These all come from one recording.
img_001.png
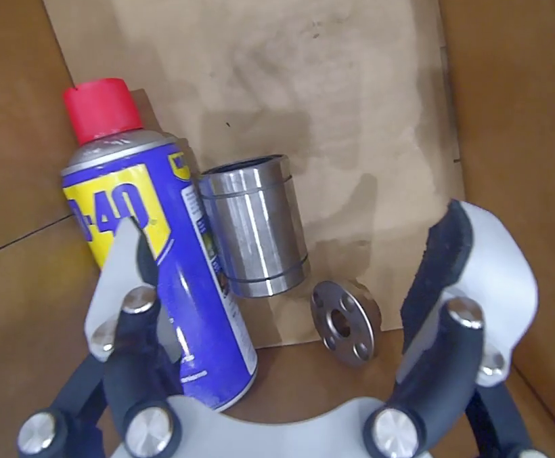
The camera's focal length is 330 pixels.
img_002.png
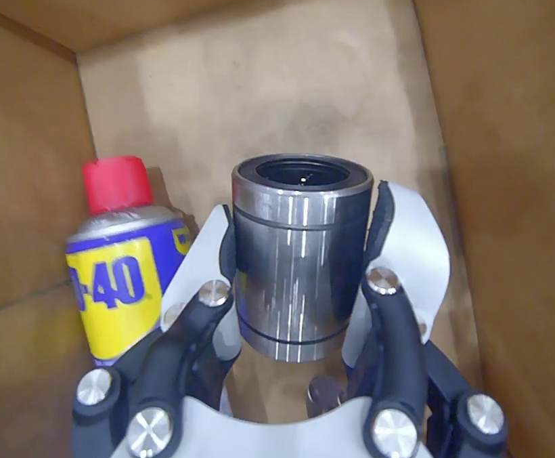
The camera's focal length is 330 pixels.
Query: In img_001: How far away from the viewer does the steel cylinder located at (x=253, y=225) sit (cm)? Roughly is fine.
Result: 16 cm.
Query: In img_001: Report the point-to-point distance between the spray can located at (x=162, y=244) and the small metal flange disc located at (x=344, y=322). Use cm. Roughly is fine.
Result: 12 cm.
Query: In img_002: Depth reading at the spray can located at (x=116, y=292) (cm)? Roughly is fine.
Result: 16 cm.
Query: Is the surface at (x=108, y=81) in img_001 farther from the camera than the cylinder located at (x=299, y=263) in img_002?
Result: Yes.
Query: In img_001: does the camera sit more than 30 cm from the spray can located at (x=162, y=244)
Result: No.
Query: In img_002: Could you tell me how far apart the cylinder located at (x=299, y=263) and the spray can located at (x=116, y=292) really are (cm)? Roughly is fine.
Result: 10 cm.
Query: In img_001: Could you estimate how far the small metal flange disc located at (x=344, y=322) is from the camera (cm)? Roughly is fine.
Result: 21 cm.
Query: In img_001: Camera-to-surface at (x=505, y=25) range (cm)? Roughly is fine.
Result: 11 cm.
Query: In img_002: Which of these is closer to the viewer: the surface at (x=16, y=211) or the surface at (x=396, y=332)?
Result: The surface at (x=396, y=332).
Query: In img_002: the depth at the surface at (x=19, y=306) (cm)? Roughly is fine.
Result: 15 cm.
